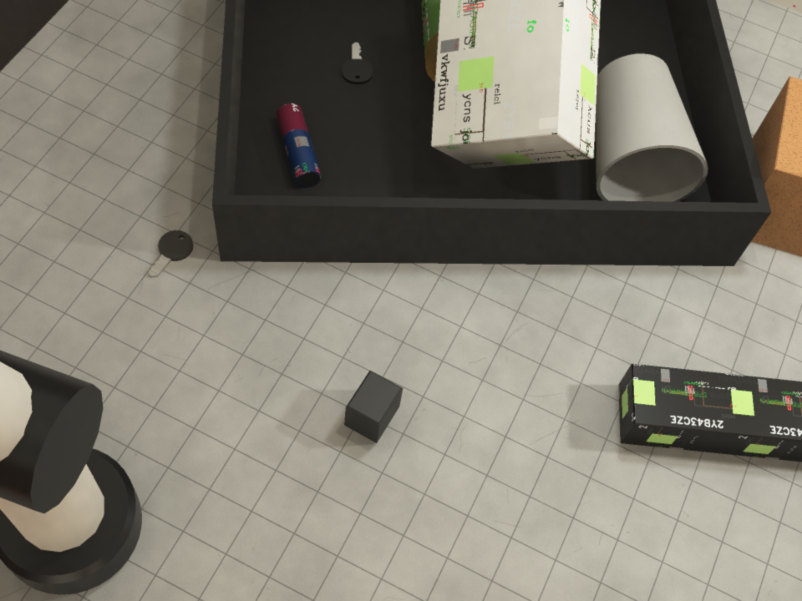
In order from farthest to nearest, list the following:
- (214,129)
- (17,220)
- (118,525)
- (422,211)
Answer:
(214,129) → (17,220) → (422,211) → (118,525)

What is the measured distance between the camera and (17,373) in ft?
1.577

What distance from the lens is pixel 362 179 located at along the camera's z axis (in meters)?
0.808

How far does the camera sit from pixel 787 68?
0.909m

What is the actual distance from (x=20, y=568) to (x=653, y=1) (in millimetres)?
714

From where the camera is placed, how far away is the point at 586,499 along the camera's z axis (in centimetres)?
69.3

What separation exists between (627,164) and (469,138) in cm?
16.9

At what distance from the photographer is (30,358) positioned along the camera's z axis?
0.713 m

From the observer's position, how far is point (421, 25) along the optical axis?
0.896 metres

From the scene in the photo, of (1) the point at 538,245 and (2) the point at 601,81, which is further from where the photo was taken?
(2) the point at 601,81

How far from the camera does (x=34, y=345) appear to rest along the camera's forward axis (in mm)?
718

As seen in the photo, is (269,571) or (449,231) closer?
(269,571)

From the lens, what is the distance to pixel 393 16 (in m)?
0.899

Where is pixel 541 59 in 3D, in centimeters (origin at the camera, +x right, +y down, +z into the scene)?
(9.8, -16.7, 70.2)

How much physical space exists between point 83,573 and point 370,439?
0.204m

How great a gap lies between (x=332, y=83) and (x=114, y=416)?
1.110ft

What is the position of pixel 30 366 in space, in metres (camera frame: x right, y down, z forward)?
(-0.183, 0.033, 0.501)
